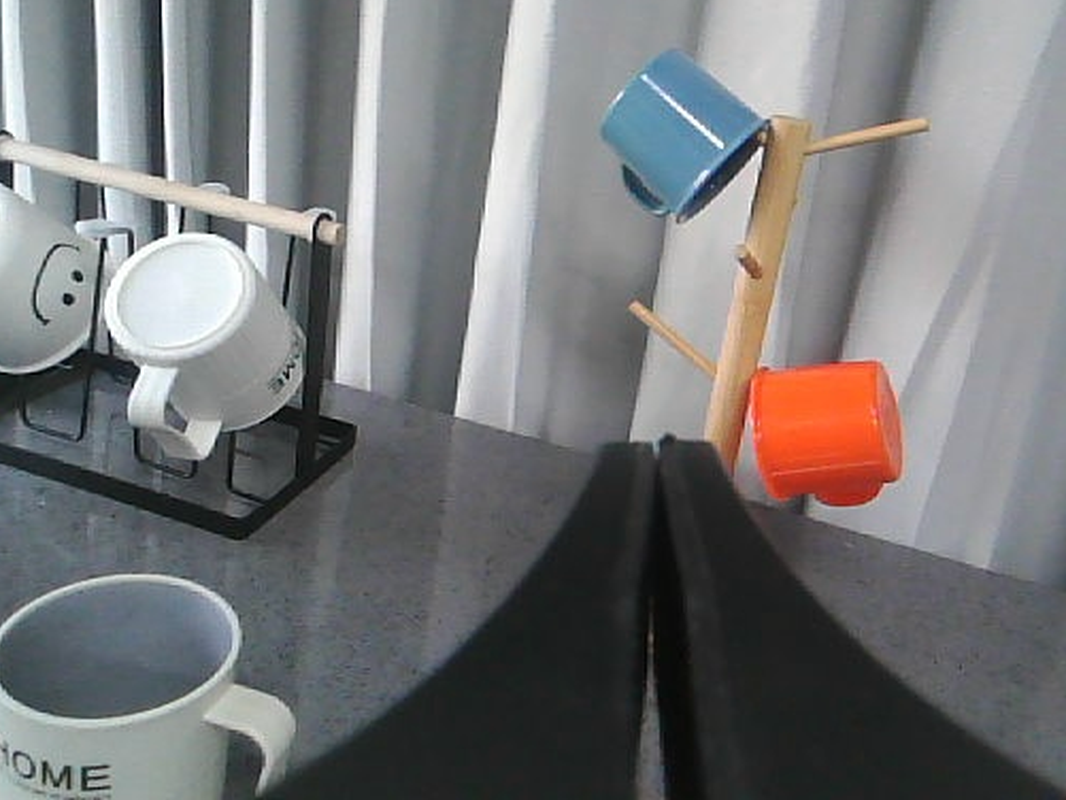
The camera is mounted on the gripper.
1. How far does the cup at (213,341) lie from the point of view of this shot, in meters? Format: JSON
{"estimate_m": 0.543}
